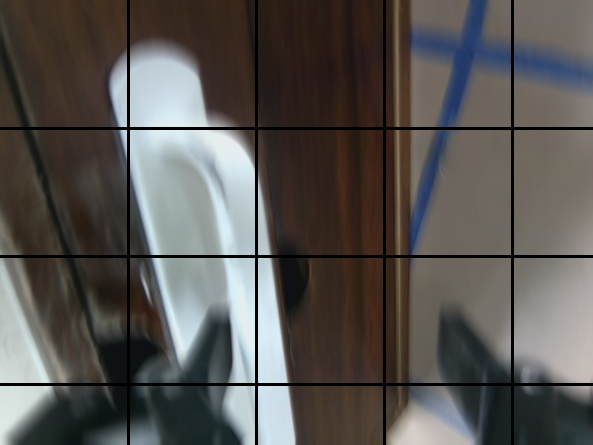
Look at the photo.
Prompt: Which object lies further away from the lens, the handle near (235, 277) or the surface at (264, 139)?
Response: the surface at (264, 139)

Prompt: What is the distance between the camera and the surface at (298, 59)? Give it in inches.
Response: 7.0 in

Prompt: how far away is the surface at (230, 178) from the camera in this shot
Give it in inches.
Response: 4.7 in

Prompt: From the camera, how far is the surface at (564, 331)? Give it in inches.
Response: 9.2 in

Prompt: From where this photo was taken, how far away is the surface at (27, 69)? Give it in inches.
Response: 4.2 in

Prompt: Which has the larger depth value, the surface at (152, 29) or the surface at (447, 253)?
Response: the surface at (447, 253)

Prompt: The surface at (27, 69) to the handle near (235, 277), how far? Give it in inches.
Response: 3.0 in

